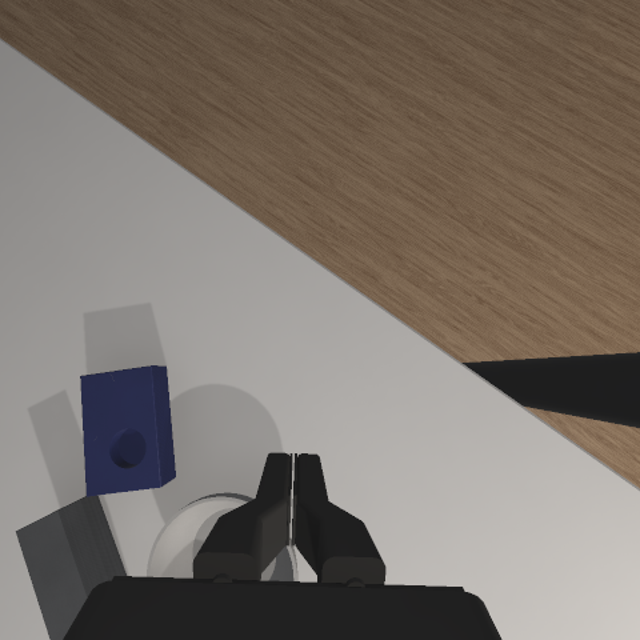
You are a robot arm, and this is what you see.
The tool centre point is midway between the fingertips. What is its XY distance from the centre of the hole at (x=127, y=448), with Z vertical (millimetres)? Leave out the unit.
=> 130
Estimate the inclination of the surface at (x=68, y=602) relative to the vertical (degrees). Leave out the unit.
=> 90
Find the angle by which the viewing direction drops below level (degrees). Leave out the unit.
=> 82
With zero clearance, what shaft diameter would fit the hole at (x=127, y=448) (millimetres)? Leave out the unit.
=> 28
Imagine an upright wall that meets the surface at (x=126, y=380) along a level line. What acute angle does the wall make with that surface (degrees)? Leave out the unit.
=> 90
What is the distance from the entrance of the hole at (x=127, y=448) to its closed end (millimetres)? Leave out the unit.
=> 12
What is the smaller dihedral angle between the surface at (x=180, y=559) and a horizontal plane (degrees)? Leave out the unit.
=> 48
